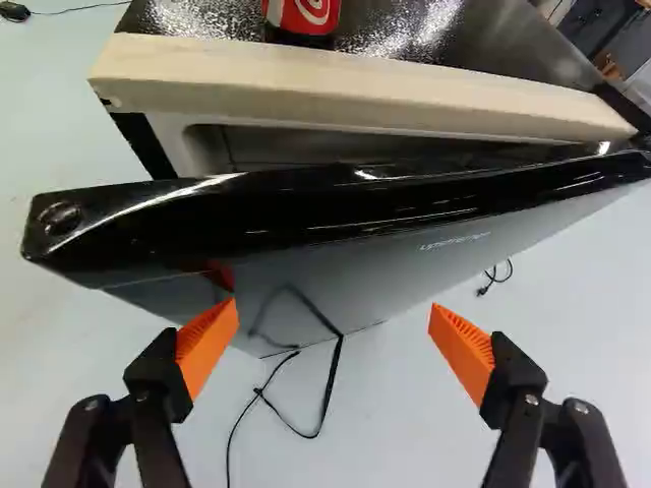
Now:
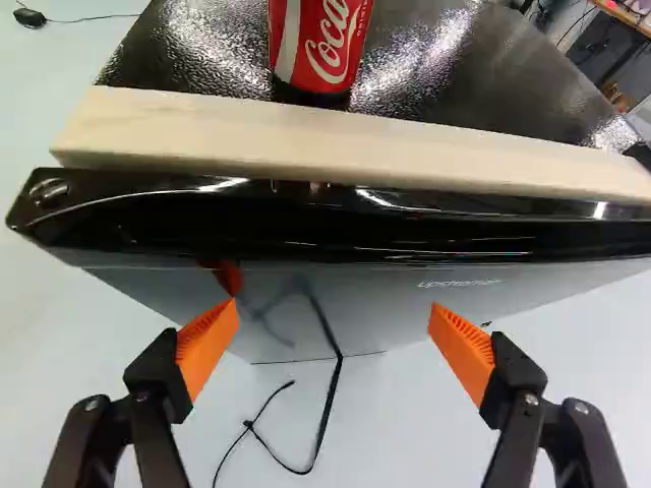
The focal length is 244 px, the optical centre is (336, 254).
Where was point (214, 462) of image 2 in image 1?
[227, 427]
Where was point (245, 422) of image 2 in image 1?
[255, 389]
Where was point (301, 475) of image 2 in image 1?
[309, 439]
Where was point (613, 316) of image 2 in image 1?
[607, 284]
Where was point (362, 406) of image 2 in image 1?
[365, 373]
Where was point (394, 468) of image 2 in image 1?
[397, 428]
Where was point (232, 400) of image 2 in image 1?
[241, 370]
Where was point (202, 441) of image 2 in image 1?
[215, 409]
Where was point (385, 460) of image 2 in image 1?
[388, 421]
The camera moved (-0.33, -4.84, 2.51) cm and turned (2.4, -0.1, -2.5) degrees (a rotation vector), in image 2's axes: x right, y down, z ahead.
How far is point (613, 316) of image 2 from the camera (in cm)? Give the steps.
In image 1: (607, 284)
Lens distortion: too large to triangulate
Depth ≈ 118.6 cm
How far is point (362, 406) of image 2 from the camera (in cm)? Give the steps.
In image 1: (365, 373)
Lens distortion: small
With the camera's turn undone = (365, 373) rotated by (-2.4, 0.1, 2.5) degrees = (361, 387)
Disparity in y = 387 - 406 = -19 px
Pixels from centre = 387 - 254 = 133 px
Depth = (focal length * move down - pixels from centre * move ahead) / disparity = (244 * (-4.84) - 133 * 2.51) / (-19) = (-1180.96 - 333.83) / (-19) = -1514.79 / (-19) = 79.7 cm
